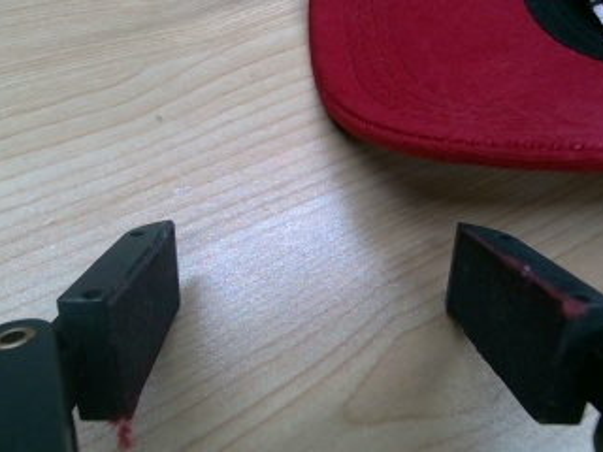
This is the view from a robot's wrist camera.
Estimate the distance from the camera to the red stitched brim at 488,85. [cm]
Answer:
13.7 cm.
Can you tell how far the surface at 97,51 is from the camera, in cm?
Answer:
14.8 cm.
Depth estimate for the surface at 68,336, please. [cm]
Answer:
5.9 cm.
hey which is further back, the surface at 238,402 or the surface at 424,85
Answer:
The surface at 424,85.
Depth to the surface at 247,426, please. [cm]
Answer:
9.1 cm.
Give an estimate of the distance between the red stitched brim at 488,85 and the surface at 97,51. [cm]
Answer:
14.0 cm.
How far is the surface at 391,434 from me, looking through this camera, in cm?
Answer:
9.2 cm.
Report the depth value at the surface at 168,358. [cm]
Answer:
9.6 cm.
